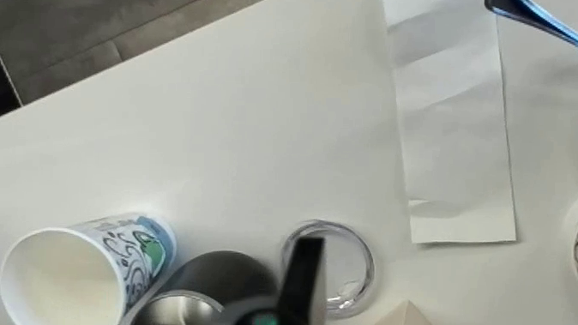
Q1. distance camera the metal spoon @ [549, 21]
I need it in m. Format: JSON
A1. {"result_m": 0.372}

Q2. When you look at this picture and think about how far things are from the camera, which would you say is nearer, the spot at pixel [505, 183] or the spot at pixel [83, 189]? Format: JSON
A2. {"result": "spot at pixel [505, 183]"}

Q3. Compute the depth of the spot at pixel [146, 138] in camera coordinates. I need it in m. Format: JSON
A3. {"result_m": 0.536}

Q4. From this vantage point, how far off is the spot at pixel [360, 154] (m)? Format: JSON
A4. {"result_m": 0.492}

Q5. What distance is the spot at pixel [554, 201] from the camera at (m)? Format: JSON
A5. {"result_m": 0.457}

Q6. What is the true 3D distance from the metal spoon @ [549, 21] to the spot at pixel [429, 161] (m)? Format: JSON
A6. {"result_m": 0.143}

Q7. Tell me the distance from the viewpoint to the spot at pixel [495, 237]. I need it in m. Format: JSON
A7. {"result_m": 0.468}

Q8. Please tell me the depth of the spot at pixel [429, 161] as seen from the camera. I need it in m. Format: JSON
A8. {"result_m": 0.475}

